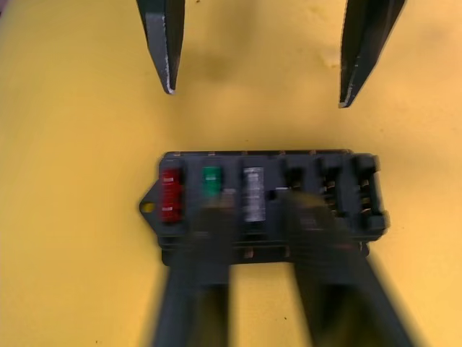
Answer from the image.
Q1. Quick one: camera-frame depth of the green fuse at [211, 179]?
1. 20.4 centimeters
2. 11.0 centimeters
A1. 2. 11.0 centimeters

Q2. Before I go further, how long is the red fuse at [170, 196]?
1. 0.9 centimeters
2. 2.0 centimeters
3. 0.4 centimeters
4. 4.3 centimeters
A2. 2. 2.0 centimeters

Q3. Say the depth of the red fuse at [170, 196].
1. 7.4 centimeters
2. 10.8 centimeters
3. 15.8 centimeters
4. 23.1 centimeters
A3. 2. 10.8 centimeters

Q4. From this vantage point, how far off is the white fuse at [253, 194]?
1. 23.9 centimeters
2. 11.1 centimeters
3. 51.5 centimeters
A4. 2. 11.1 centimeters

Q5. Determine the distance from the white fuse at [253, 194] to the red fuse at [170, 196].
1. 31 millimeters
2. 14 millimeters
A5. 1. 31 millimeters

